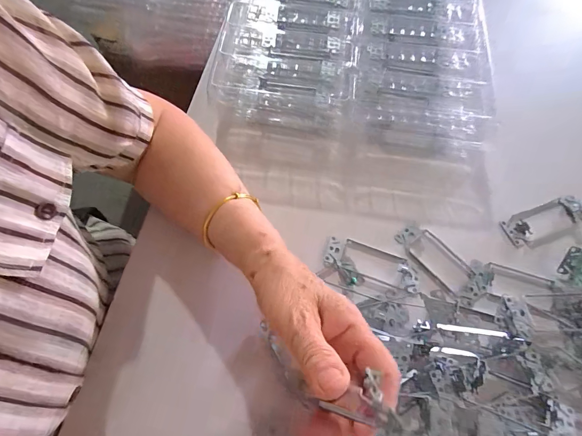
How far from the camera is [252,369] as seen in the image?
32.6cm

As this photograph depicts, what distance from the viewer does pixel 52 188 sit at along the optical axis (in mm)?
232

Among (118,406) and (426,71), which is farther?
(426,71)

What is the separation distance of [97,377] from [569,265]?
20.01 inches

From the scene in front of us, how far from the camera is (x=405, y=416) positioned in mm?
325

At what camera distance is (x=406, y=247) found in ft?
1.29

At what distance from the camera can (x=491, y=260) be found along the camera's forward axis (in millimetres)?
390

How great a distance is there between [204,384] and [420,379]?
8.22 inches

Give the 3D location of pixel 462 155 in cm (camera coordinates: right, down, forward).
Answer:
(21.6, -7.8, 43.5)

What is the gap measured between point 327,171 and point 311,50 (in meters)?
0.17

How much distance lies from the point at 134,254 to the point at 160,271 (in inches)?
1.39

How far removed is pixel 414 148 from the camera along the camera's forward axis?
0.44m

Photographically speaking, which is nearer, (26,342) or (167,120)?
(26,342)

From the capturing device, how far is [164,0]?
61.2 centimetres

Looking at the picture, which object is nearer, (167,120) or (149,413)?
(149,413)

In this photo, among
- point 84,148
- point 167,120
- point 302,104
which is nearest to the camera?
point 84,148

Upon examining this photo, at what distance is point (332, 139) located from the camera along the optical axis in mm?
445

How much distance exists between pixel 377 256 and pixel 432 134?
6.73 inches

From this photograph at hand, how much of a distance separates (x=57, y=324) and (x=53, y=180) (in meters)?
0.10

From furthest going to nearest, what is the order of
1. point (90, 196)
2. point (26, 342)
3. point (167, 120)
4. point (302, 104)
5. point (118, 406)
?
1. point (90, 196)
2. point (302, 104)
3. point (167, 120)
4. point (118, 406)
5. point (26, 342)

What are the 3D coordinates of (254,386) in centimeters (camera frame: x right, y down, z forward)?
(-3.5, 16.1, 31.9)

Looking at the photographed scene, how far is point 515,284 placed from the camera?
37.9cm

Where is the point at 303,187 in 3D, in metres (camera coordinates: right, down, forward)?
(0.015, -0.038, 0.418)
